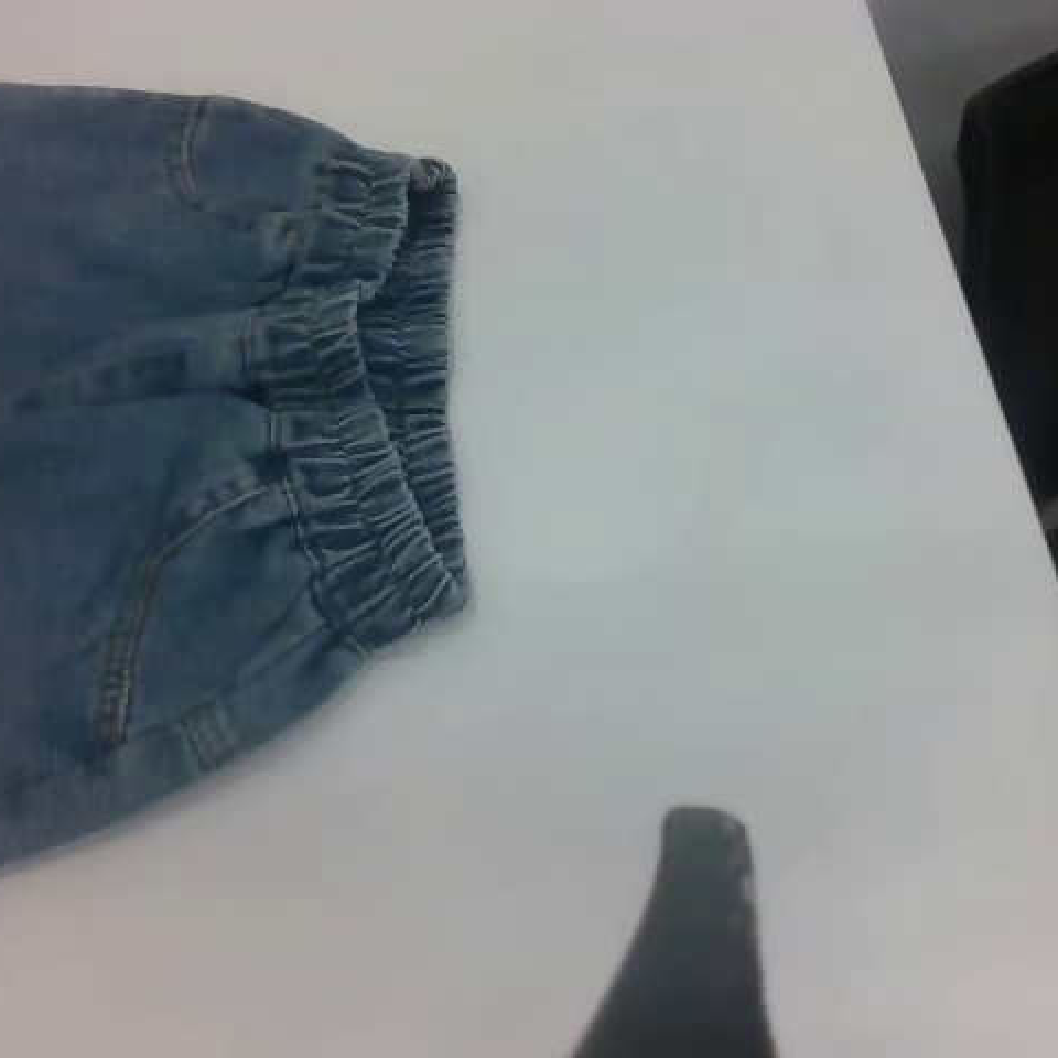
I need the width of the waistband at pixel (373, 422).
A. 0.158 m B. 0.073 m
B. 0.073 m
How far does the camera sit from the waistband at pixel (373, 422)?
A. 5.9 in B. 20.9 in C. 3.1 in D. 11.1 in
B. 20.9 in
